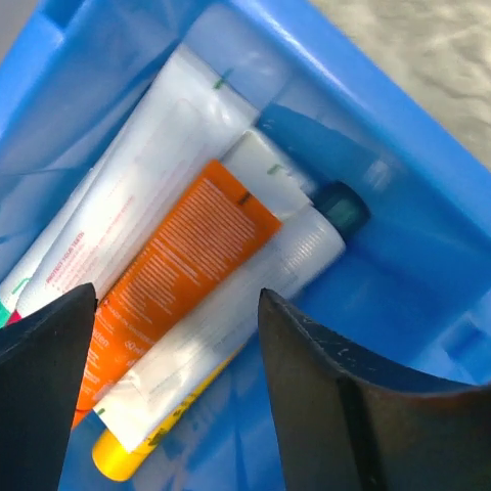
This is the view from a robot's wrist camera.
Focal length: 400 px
Q: What distance is the white tube at (113, 195) from the robot's fingertips?
A: 55 mm
Q: What forward distance along the gripper's axis separates the fingertips from the orange tube at (174, 266)?
A: 27 mm
Q: Tell me which way, left or right, the TCP should go for the dark-green cap.
A: right
Q: What's the sideways correction so the jaws line up with the orange tube at (174, 266)?
A: left 2 mm
Q: Distance of the dark-green cap from the lens?
A: 186 mm
